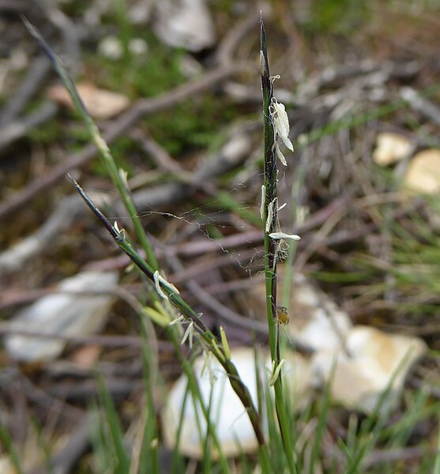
What is the true 3D distance from the pale stone at (227, 403) to the spot at (20, 309)? I need it in cm. About 5.3 cm
What's the camera depth reading for the spot at (320, 217)? I need it in cm. About 19.1 cm
Need depth of the pale stone at (227, 403) from the camera. I need it in cm. About 16.2 cm
Next, the distance between the spot at (346, 273) and the spot at (99, 316). I need it in cm. About 5.5 cm
